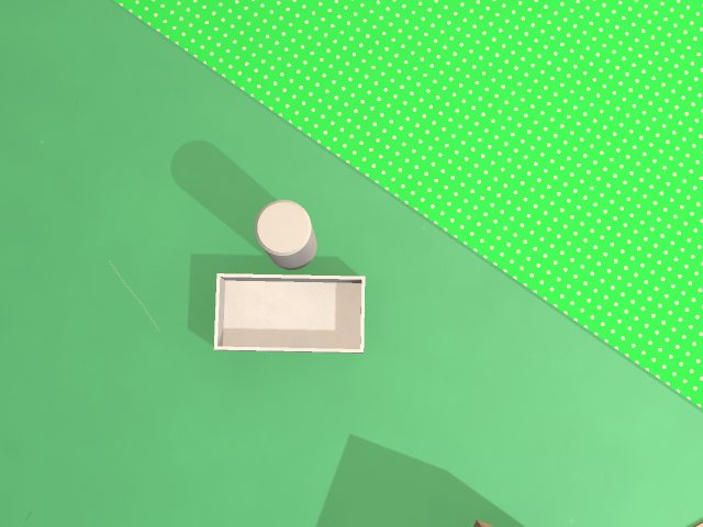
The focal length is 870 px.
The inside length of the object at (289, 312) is 7.0 cm.
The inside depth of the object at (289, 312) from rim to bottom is 1.7 cm.
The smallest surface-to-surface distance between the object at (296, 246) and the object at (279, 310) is 0.4 cm.
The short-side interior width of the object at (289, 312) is 3.4 cm.
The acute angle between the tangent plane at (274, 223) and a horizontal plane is 0°.
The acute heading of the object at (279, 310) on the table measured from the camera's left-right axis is 1°.
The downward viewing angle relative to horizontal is 83°.
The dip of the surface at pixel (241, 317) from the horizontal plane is 0°.
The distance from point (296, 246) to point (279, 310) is 6.3 cm.
